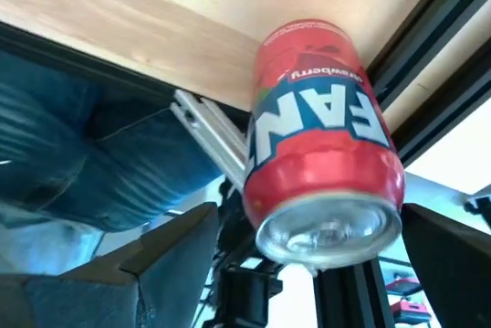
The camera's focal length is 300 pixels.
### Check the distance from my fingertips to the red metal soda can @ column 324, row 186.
17 millimetres

